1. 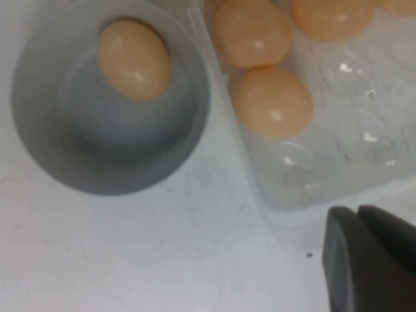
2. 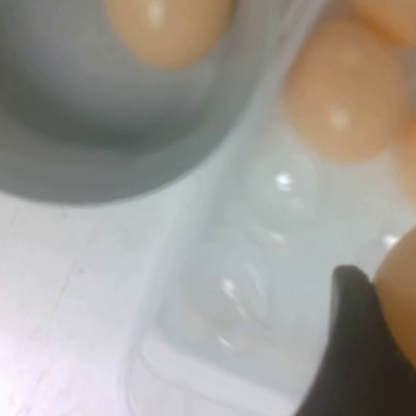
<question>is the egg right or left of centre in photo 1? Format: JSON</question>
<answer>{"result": "left"}</answer>
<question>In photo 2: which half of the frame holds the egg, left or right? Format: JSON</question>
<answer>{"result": "right"}</answer>
